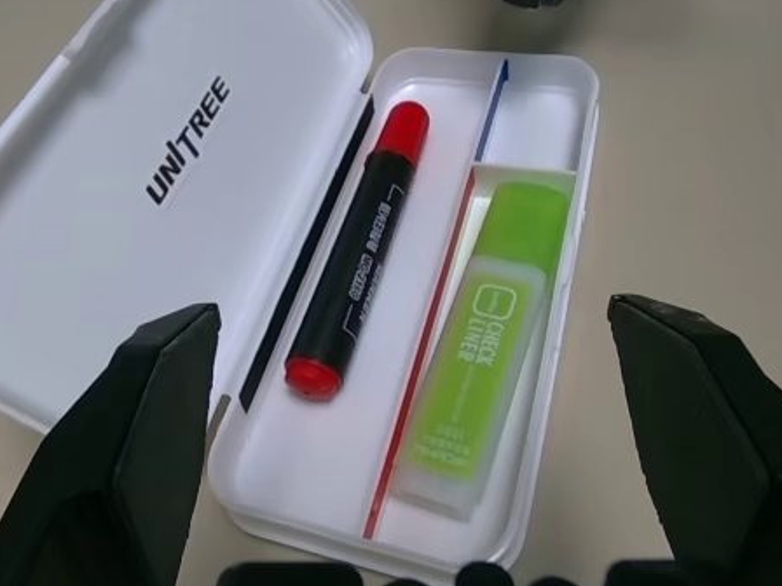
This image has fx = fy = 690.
Does the highlighter at (458, 417) have a width larger than 0.04 m? True or false?

False

Estimate the marker at (327, 339)'s real width, not how big it looks in the image. Give it in m.

Around 0.017 m

Tell me the distance from the viewpoint to the highlighter at (458, 417). Give it in m.

Around 0.190 m

